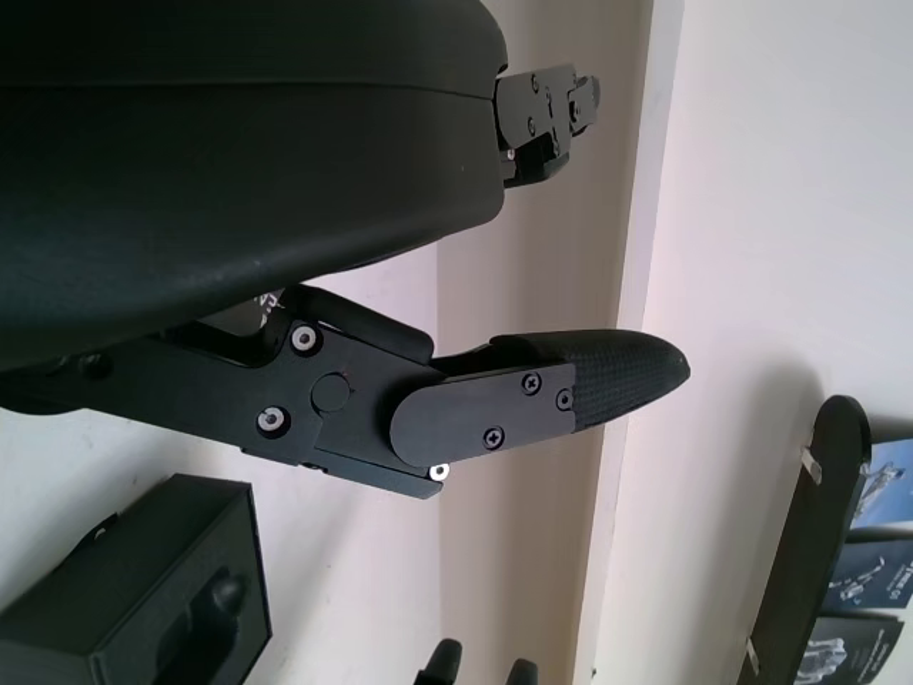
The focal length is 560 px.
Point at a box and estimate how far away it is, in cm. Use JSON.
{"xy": [144, 607], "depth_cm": 16.1}
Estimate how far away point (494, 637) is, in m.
0.710
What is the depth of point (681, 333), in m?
0.636
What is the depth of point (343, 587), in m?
0.378
